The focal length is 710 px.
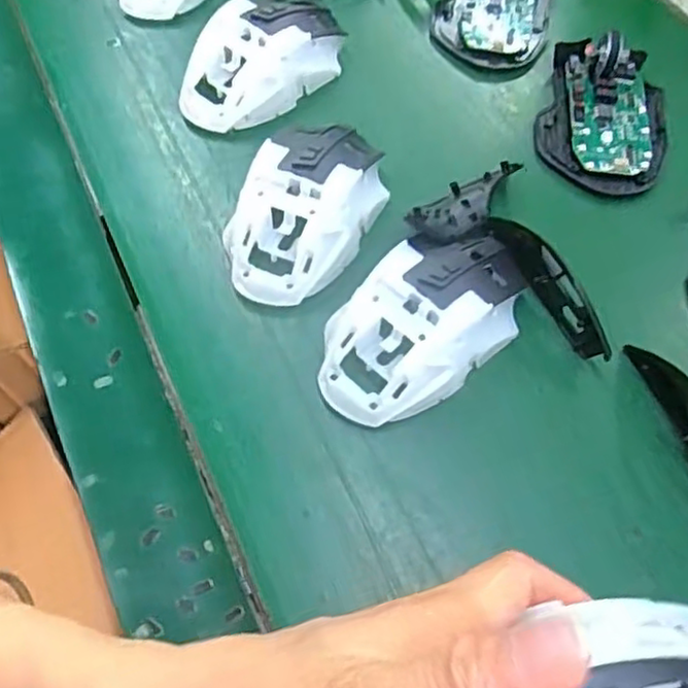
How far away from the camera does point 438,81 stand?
0.439m

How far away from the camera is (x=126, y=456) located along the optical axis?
318mm

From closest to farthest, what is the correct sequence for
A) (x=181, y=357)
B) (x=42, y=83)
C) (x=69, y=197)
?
1. (x=181, y=357)
2. (x=69, y=197)
3. (x=42, y=83)

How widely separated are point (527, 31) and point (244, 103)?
19.3cm

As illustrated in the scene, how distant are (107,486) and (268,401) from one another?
0.265ft

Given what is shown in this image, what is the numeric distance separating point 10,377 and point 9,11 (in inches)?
10.70

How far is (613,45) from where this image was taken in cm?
41.8

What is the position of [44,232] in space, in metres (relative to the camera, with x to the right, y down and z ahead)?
(-0.161, -0.060, 0.380)

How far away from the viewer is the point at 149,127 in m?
0.415

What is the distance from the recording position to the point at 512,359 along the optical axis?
1.131 feet

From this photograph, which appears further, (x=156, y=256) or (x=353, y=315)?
(x=156, y=256)

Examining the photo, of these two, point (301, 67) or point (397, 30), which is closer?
point (301, 67)

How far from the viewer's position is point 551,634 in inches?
5.93

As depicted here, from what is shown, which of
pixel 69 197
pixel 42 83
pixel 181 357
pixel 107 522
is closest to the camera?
pixel 107 522

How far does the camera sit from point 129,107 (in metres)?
0.423

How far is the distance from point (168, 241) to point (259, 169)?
6.6 centimetres

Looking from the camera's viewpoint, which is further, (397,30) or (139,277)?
(397,30)

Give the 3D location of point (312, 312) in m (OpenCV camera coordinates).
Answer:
(-0.016, -0.016, 0.356)

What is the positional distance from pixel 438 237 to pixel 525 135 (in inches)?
4.61

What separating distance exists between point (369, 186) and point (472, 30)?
0.524 ft

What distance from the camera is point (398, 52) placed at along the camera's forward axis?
453 mm

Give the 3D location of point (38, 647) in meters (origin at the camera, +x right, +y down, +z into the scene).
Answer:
(-0.089, 0.088, 0.206)

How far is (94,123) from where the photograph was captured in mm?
424
